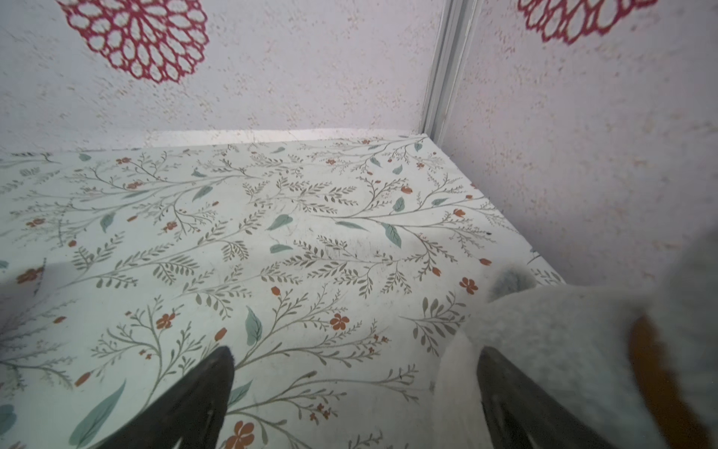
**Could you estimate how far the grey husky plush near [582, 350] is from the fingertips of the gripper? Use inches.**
Something like 3.1 inches.

